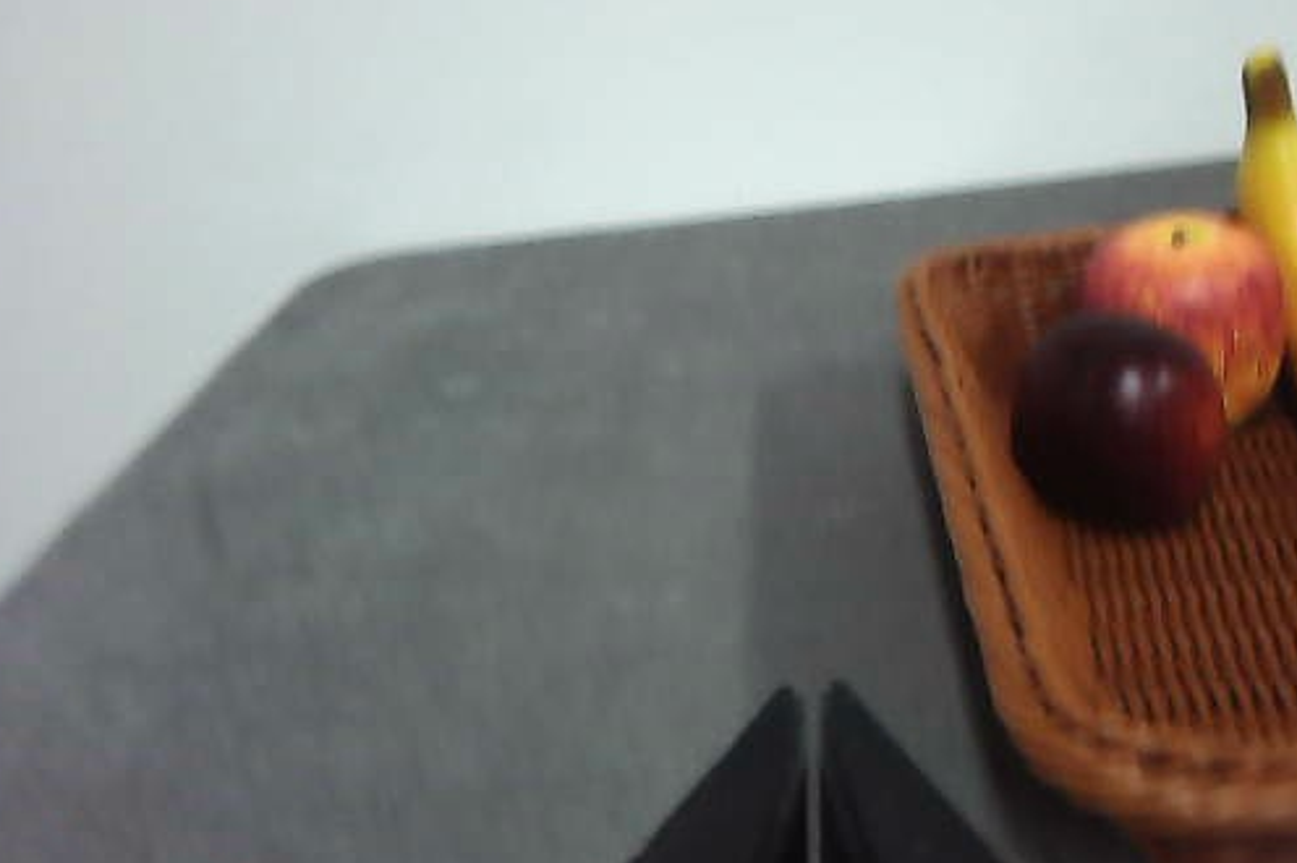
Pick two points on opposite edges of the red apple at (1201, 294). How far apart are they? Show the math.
Real size ≈ 6.8 cm
Edges: (1120, 228), (1280, 359)
Size in pixels = √((1280 - 1120)² + (359 - 228)²) = 207 px
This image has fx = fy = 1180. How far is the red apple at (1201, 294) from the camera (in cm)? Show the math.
Distance from the camera = focal length × real size / size in pixels = 1180 × 6.8 / 207 = 38.8 cm
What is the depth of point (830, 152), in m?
0.72
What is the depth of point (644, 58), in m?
0.69
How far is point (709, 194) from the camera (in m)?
0.73
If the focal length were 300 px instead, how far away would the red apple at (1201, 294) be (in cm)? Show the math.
Distance from the camera = focal length × real size / size in pixels = 300 × 6.8 / 207 = 9.9 cm
